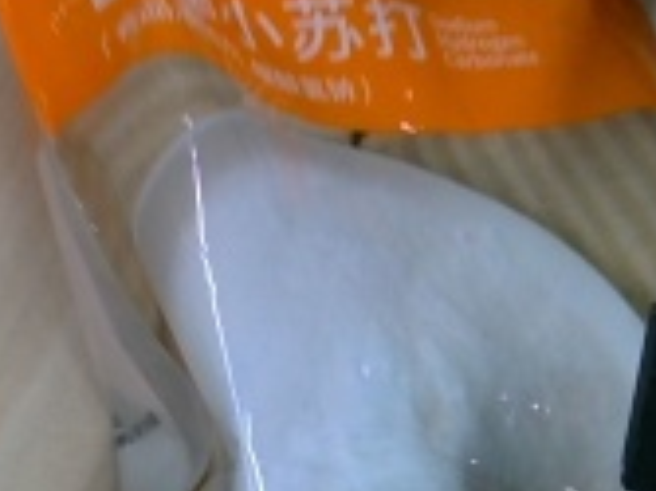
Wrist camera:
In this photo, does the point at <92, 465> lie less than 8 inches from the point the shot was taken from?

Yep.

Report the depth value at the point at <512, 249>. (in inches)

5.1 inches.

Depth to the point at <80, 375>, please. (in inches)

5.3 inches.

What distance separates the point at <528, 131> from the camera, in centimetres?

15.5 centimetres.

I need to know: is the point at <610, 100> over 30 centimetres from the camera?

Nope.

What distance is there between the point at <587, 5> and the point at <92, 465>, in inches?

4.9 inches.

